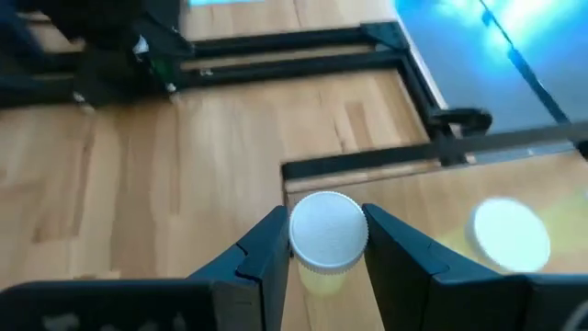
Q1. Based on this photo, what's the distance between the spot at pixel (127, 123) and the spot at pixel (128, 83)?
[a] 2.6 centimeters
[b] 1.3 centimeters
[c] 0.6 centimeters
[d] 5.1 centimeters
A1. [d] 5.1 centimeters

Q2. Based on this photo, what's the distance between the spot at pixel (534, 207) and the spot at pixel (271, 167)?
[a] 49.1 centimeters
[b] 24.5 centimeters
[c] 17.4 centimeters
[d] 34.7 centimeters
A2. [b] 24.5 centimeters

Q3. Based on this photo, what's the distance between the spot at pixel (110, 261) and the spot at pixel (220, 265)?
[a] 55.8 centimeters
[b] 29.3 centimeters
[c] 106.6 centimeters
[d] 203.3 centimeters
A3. [b] 29.3 centimeters

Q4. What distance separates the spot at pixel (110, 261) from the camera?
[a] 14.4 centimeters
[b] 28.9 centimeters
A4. [b] 28.9 centimeters

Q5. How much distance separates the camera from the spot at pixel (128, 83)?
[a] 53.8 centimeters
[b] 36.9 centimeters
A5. [b] 36.9 centimeters

